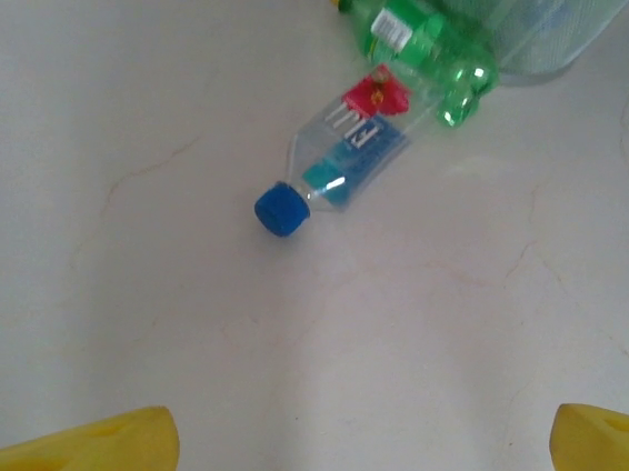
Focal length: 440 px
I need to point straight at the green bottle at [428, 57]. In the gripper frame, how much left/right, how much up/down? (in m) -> right 0.05 m / up 0.07 m
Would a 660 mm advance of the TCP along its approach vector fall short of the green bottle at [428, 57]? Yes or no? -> no
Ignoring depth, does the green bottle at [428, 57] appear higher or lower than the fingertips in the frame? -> higher
